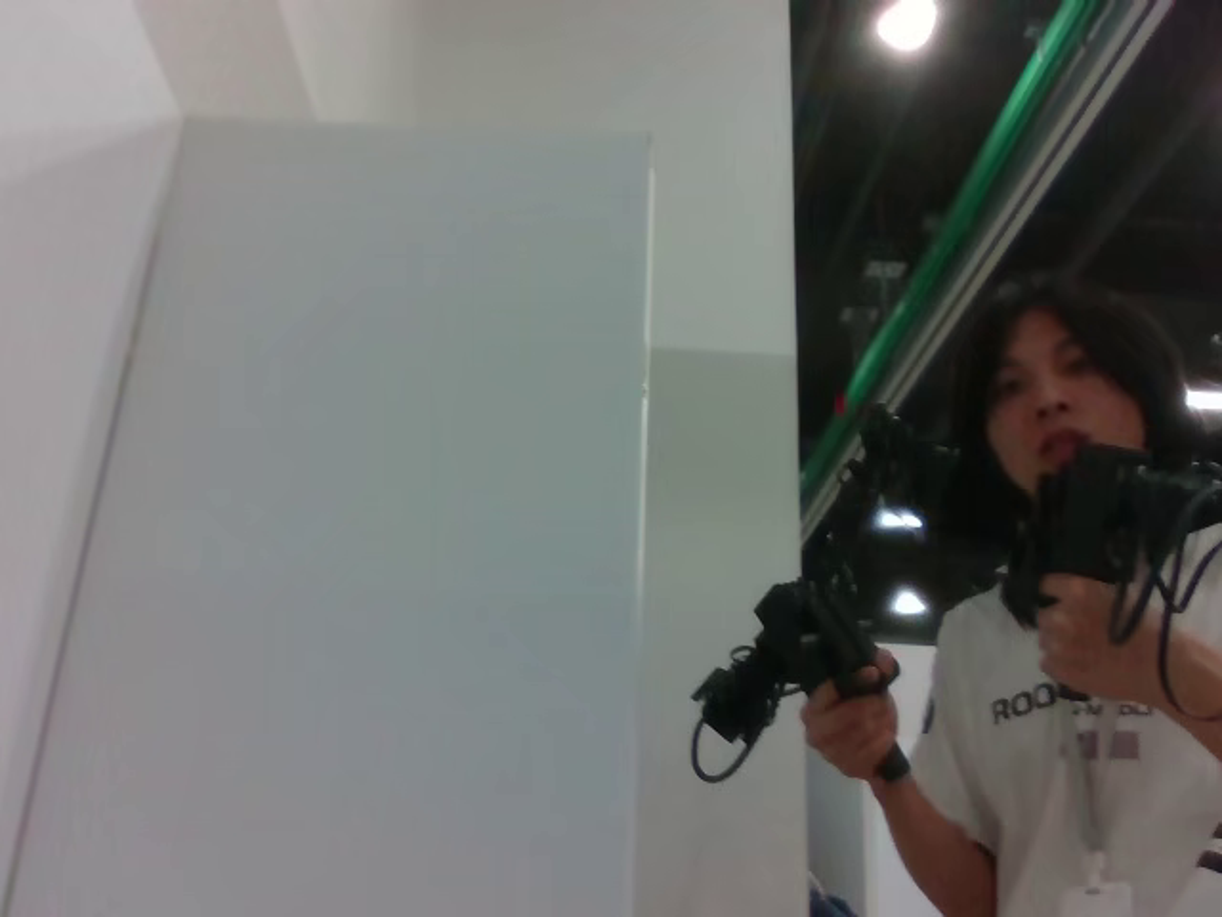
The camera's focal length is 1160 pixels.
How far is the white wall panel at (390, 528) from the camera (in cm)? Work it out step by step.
True span ≈ 38.0 cm
Edges: (92, 518), (640, 537)
Span in the image = √((640 − 92)² + (537 − 518)²) = 548 px
Depth = focal length × true span / span in the image = 1160 × 38.0 / 548 = 80.4 cm
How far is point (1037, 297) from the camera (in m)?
1.191
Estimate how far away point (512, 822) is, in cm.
75.5
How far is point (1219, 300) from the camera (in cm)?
476.8
